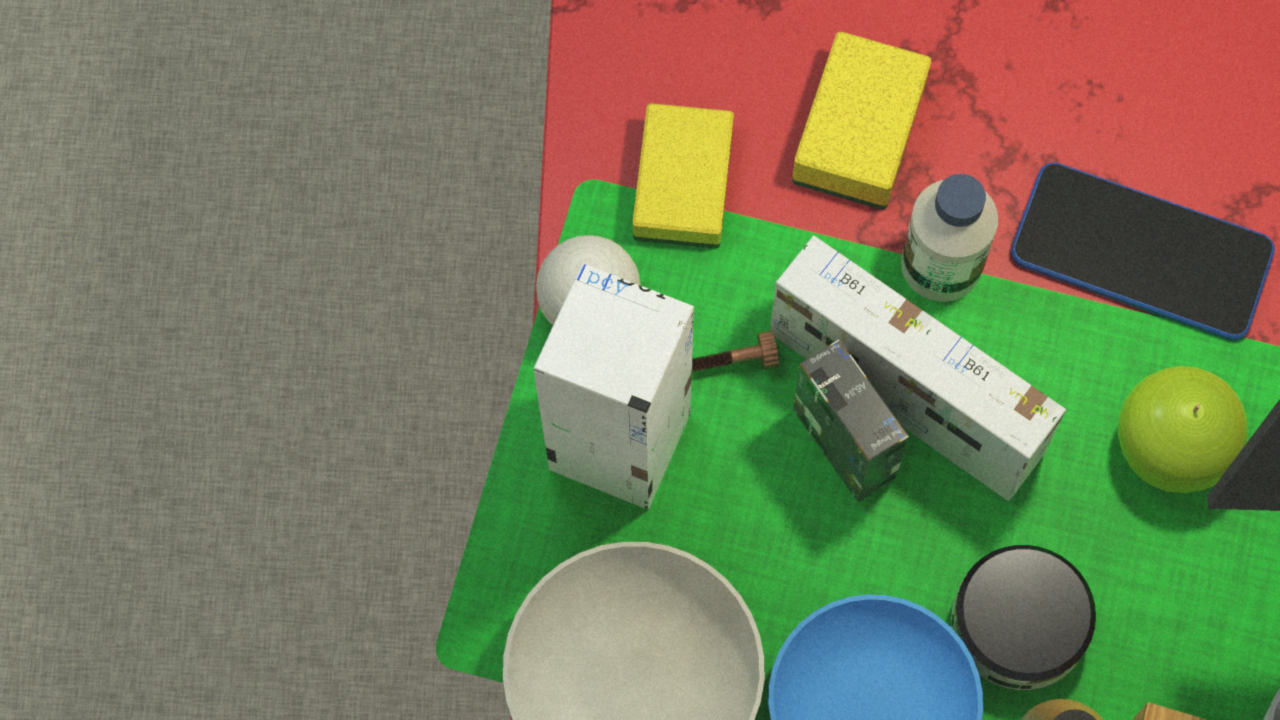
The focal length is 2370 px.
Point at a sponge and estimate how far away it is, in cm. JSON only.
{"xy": [683, 176], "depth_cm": 154.5}
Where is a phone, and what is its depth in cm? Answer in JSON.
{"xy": [1143, 251], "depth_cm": 154.5}
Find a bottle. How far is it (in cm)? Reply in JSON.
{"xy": [949, 238], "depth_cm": 146.4}
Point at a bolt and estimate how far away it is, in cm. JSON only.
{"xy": [743, 355], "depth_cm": 151.4}
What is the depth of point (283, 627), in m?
2.44
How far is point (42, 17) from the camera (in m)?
2.68
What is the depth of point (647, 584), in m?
1.47
